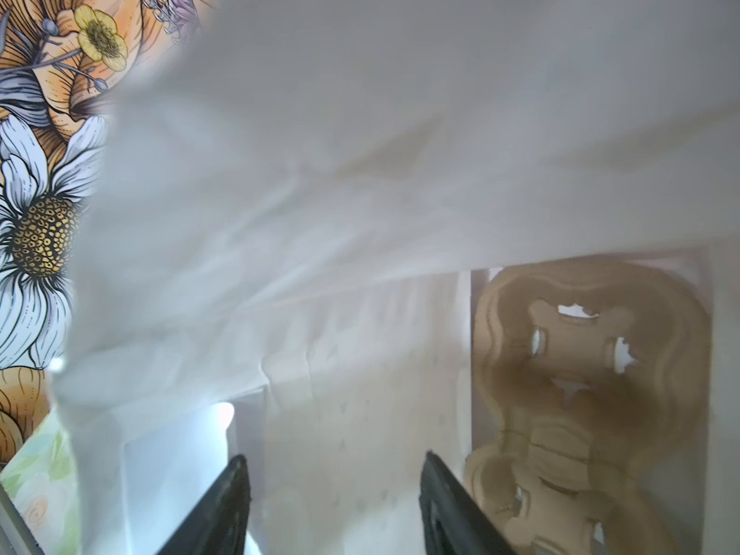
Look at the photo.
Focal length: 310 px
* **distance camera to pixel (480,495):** 14.7cm
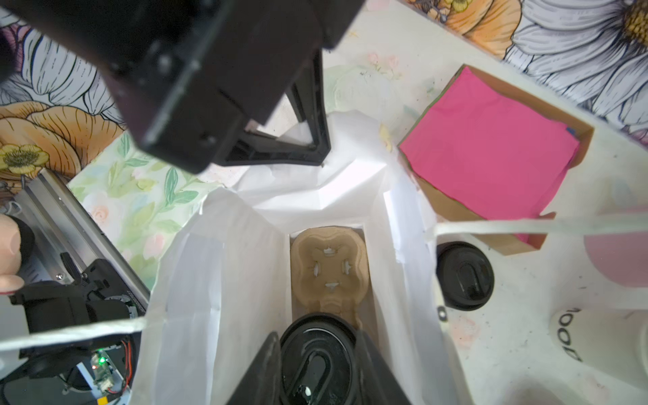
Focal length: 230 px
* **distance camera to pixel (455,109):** 35.3cm
